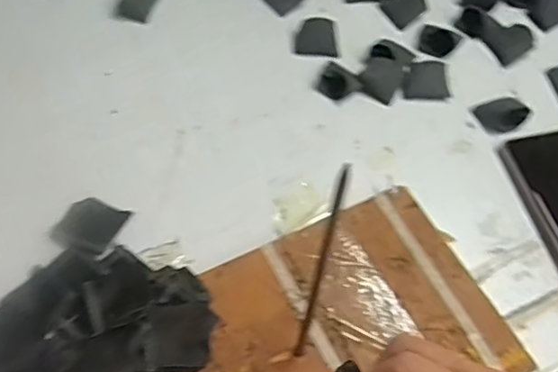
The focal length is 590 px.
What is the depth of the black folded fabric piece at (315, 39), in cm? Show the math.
Opposite edges: (293, 40), (336, 40)
Real size: about 4.4 cm
Apparent size = 336 - 293 = 43 px
Distance from the camera = focal length * real size / apparent size = 590 * 4.4 / 43 = 60.4 cm
